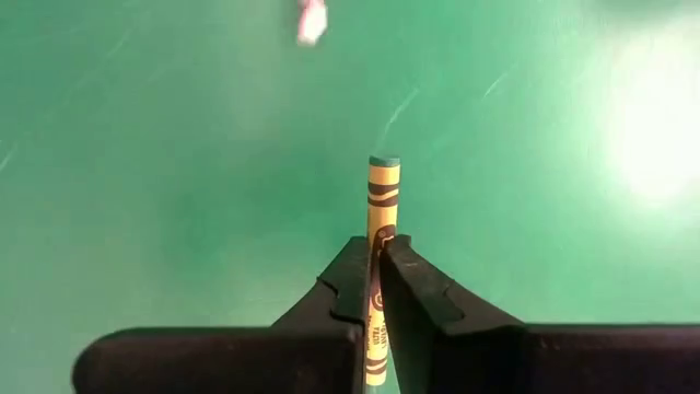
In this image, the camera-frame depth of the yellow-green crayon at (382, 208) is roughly 10.1 cm.
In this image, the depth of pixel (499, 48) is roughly 16.4 cm.
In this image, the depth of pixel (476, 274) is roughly 16.6 cm.
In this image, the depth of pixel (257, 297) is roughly 14.8 cm.
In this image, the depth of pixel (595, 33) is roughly 17.3 cm.
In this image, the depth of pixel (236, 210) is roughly 14.5 cm.
